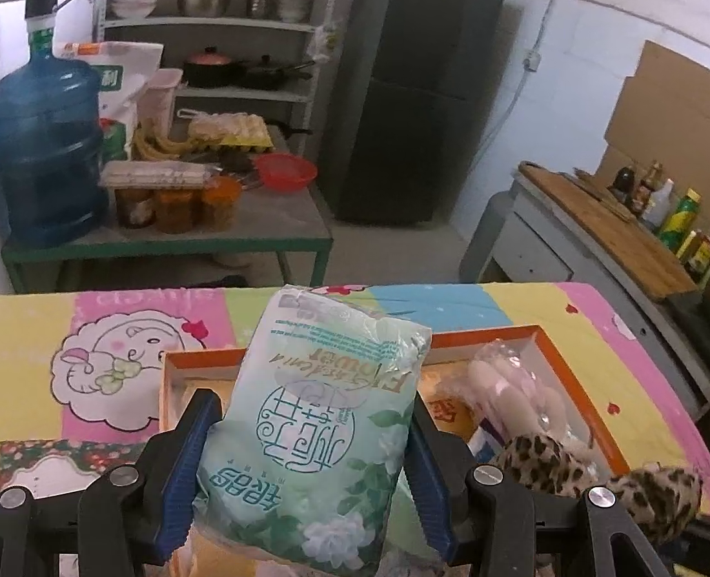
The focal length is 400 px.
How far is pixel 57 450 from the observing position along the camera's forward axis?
12.7 cm

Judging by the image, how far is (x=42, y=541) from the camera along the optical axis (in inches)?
1.93

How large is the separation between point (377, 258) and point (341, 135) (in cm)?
64.0

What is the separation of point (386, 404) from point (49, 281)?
128.0 centimetres

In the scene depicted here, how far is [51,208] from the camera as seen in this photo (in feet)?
2.204

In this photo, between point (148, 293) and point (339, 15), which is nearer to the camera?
point (148, 293)

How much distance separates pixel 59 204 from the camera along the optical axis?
67.9 centimetres

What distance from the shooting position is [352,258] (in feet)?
6.062

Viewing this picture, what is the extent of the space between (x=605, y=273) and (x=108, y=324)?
3.330 feet

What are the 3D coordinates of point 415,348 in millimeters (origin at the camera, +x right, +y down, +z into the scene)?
(17, 17, 111)

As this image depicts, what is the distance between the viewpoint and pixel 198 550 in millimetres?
158

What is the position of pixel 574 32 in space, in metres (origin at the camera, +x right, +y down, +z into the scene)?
(1.010, -1.119, 1.297)

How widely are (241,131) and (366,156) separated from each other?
744 mm

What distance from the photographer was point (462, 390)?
0.242m

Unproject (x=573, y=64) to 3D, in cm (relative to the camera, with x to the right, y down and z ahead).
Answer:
(99.0, -97.4, 135.8)

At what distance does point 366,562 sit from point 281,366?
0.056 m

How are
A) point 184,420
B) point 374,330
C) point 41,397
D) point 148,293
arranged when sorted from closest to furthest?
point 184,420 → point 374,330 → point 41,397 → point 148,293

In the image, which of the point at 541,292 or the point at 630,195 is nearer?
the point at 541,292

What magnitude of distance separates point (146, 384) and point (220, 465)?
17.0 centimetres

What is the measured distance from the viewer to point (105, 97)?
2.843 ft

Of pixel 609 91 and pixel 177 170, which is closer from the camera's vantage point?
pixel 177 170

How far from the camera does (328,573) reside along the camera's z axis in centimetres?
7.7

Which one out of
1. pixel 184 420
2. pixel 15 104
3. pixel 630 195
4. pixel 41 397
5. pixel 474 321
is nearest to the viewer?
pixel 184 420
